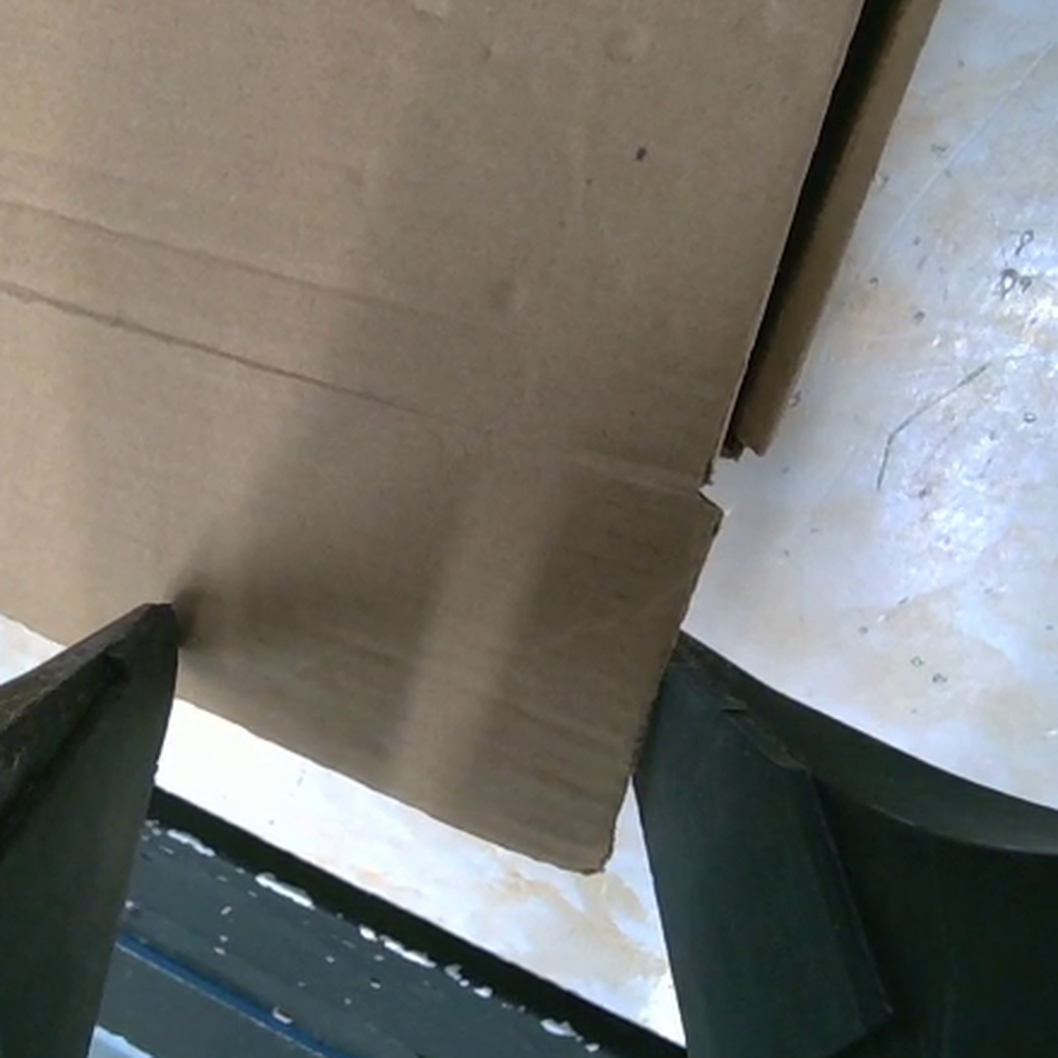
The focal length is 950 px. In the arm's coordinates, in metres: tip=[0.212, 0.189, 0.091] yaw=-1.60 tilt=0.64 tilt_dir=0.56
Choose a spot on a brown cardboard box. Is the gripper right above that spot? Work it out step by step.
Brown cardboard box: pixel (294, 280)
Going straight down, the gripper lands at: (385, 633)
Error right in the image ≈ -0.010 m
Error up in the image ≈ 0.056 m
Image right, in the arm's axes = (cos(yaw), sin(yaw)) = (cos(-1.60), sin(-1.60)) = (-0.029, -1.000)
Image up, in the arm's axes = (-sin(yaw), cos(yaw)) = (1.000, -0.029)
Move = error right × image right + error up × image up = -0.010 × (-0.029, -1.000) + 0.056 × (1.000, -0.029) = (0.056, 0.008) m
Target = tip + move = (0.212, 0.189) + (0.056, 0.008) = (0.268, 0.197) m
Distance to move = √(0.056² + 0.008²) = 0.057 m
Lined up (within 0.02 m)? 0.057 ≥ 0.02, so no
